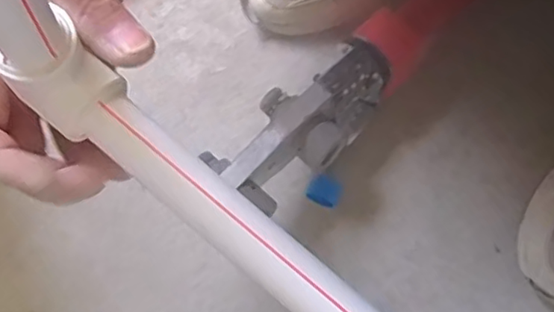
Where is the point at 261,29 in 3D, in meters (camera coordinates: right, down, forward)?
(-0.015, -0.125, 0.586)

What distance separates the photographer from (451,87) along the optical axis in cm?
55.6

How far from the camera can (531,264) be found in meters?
0.478

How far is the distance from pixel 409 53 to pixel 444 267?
0.625 ft

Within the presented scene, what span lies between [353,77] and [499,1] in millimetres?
188

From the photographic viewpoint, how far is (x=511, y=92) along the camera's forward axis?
54.6 cm

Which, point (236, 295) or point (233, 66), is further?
point (233, 66)

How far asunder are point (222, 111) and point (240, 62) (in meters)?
0.054

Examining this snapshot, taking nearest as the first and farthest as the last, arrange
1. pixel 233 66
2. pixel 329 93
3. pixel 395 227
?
pixel 329 93 < pixel 395 227 < pixel 233 66

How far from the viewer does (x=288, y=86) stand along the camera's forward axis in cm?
57.2

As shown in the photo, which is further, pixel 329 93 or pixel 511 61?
pixel 511 61

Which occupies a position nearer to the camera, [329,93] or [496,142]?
[329,93]

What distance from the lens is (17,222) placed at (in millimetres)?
548

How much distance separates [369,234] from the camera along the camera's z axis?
525 mm

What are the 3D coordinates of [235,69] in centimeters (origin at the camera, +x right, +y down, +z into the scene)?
(-4.1, -8.5, 58.4)

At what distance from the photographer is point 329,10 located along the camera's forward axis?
0.556 metres

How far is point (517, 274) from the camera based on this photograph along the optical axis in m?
0.504

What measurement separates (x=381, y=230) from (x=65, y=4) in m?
0.352

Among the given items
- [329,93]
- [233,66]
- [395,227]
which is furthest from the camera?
[233,66]

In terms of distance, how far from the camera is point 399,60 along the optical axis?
0.521m

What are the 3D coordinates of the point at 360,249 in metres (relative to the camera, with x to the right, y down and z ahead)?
(0.073, 0.082, 0.520)

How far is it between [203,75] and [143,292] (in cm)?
21.4

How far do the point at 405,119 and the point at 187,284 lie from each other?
251 mm
